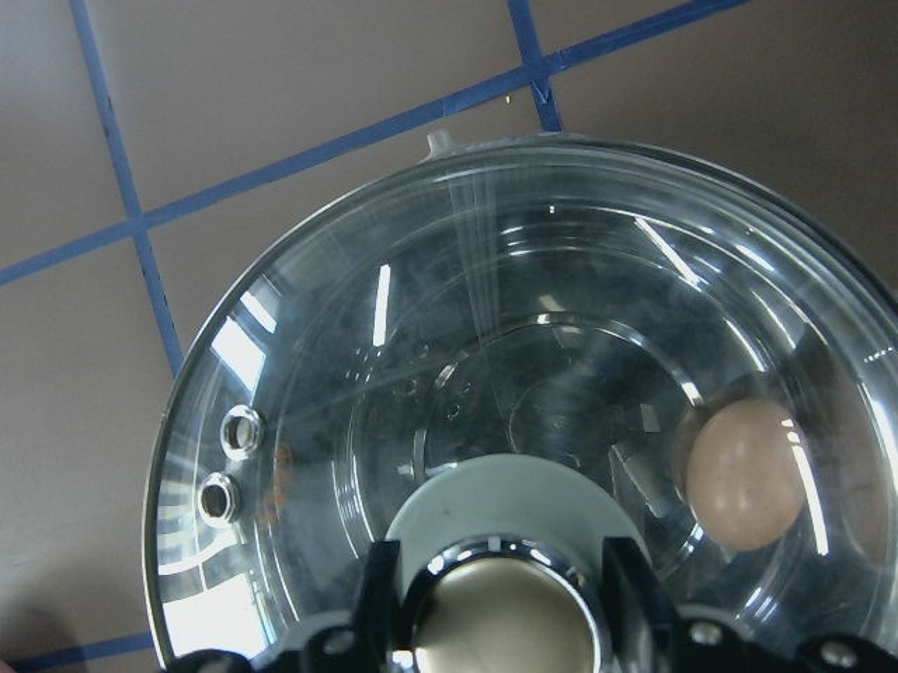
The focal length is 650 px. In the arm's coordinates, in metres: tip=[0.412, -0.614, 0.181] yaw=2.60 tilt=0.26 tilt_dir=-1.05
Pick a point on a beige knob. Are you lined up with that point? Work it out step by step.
Beige knob: at (500, 617)
Going straight down, the gripper lands at: (501, 575)
Offset right in the image ≈ 0.003 m
Offset up in the image ≈ -0.002 m
Image right, in the arm's axes = (cos(yaw), sin(yaw)) = (cos(2.60), sin(2.60)) = (-0.857, 0.516)
Image up, in the arm's axes = (-sin(yaw), cos(yaw)) = (-0.516, -0.857)
Move = offset right × image right + offset up × image up = 0.003 × (-0.857, 0.516) + (-0.002) × (-0.516, -0.857) = (-0.002, 0.003) m
New position = tip + move = (0.412, -0.614) + (-0.002, 0.003) = (0.410, -0.611) m
Length of the move = √((-0.002)² + 0.003²) = 0.004 m
Lined up (within 0.02 m)? 0.004 < 0.02, so yes
